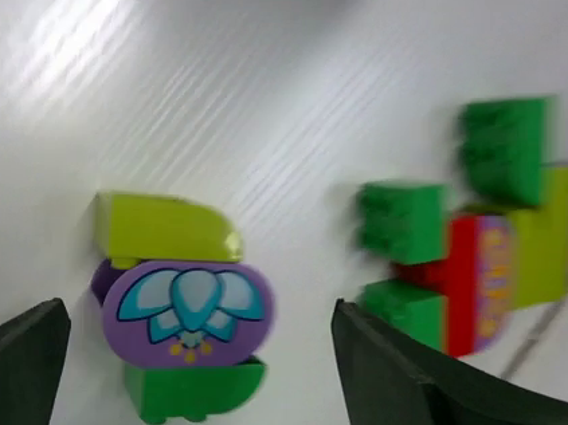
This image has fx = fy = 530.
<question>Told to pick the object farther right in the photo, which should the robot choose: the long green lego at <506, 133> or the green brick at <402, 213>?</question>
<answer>the long green lego</answer>
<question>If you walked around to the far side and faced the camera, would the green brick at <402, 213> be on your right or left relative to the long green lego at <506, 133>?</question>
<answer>right</answer>
